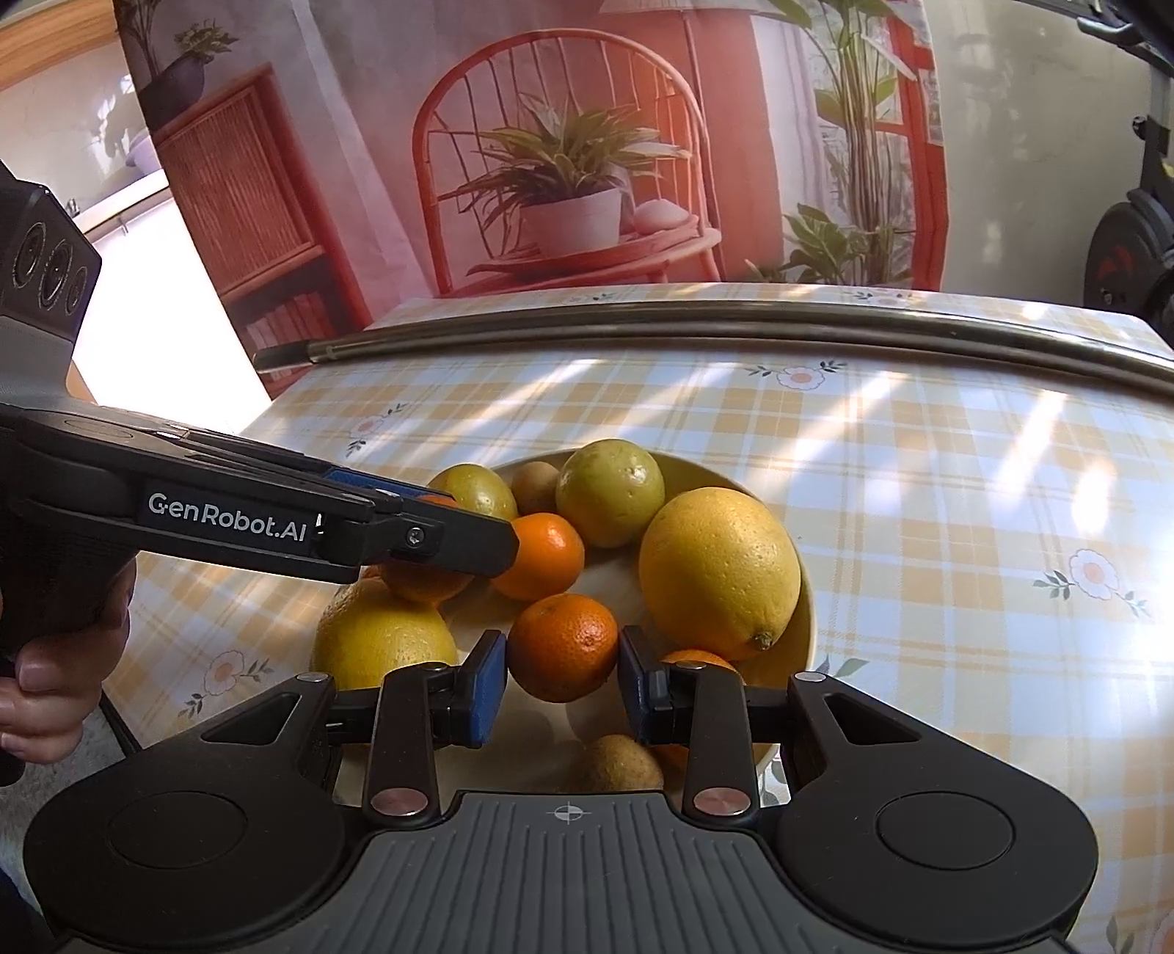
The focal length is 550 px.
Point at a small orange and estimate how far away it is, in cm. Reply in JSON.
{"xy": [564, 641], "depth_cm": 13.1}
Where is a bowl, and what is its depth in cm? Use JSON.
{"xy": [536, 740], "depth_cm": 18.6}
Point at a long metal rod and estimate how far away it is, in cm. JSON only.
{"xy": [633, 323], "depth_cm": 39.7}
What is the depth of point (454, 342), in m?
0.477
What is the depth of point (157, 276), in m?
0.921
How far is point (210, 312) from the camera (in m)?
1.049
